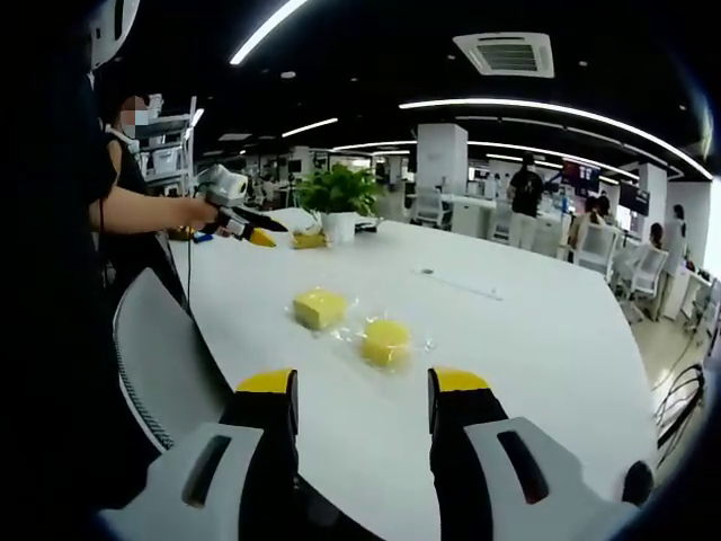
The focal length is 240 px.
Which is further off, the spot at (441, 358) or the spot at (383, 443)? Seen from the camera, of the spot at (441, 358) and the spot at (383, 443) the further one is the spot at (441, 358).
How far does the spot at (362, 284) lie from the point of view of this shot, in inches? The camera sees the spot at (362, 284) at a depth of 25 inches.
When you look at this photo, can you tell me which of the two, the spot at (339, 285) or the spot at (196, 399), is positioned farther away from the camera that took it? Between the spot at (339, 285) and the spot at (196, 399), the one lying at greater depth is the spot at (339, 285).
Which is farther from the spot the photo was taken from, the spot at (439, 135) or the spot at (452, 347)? In terms of distance to the camera, between the spot at (439, 135) and the spot at (452, 347) the larger belongs to the spot at (439, 135).
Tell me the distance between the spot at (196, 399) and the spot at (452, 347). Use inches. The spot at (196, 399) and the spot at (452, 347) are 17 inches apart.
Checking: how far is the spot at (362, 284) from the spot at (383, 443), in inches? A string stretched from the spot at (362, 284) to the spot at (383, 443) would measure 17 inches.
